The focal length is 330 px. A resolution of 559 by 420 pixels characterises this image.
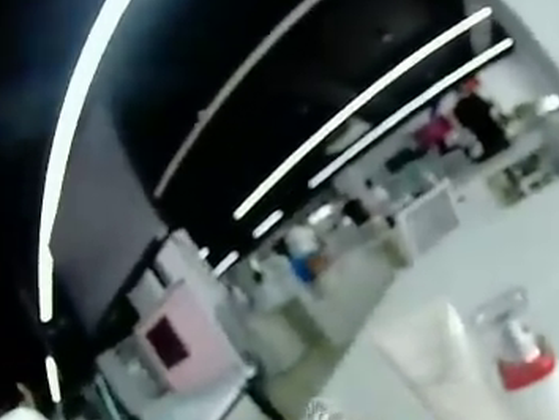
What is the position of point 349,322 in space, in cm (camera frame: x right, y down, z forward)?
(59.3, 96.2, 270.0)

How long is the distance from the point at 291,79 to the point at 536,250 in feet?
11.065

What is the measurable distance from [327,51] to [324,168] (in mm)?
1649

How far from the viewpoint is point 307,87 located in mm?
3714

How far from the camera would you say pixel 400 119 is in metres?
4.117

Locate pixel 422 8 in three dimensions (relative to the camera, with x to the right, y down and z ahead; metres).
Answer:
(1.486, -2.474, 3.184)

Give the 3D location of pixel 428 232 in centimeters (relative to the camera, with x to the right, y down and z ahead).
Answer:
(82.7, 11.0, 173.8)

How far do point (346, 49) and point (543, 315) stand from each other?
3.672m

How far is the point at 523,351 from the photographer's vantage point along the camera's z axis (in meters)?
0.138

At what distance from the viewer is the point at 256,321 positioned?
334.8 cm

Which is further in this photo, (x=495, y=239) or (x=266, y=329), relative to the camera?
(x=266, y=329)

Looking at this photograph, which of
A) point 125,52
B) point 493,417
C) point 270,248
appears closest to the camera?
point 493,417

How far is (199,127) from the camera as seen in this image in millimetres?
3217

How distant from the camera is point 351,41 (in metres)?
3.349

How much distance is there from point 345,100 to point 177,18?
98.19 inches

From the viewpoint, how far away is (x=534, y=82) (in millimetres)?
3485

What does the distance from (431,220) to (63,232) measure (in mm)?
1737

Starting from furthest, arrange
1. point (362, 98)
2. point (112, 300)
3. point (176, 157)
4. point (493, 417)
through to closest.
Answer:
point (362, 98) > point (176, 157) > point (112, 300) > point (493, 417)

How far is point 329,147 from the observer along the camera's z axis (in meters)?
4.445

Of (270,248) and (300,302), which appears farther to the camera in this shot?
(270,248)

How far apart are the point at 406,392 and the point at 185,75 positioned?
9.662 feet

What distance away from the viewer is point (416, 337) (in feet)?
0.594

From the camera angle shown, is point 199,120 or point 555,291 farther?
point 199,120
